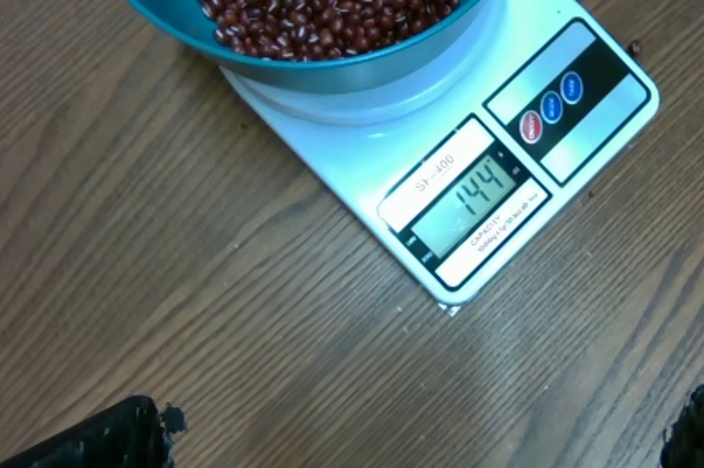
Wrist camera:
what's the side-to-side gap from the fingers to the display at pixel x=475, y=195
[centimeters] Round it. Digits only. Positive means right.
=> 2
Q: how far are the fingertips from the scale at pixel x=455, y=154? [centimeters] Round it. Digits only.
=> 18
How far into the scene is the display at pixel x=475, y=195, counting from the camera? [centimeters] Round it. Digits only.
=> 25
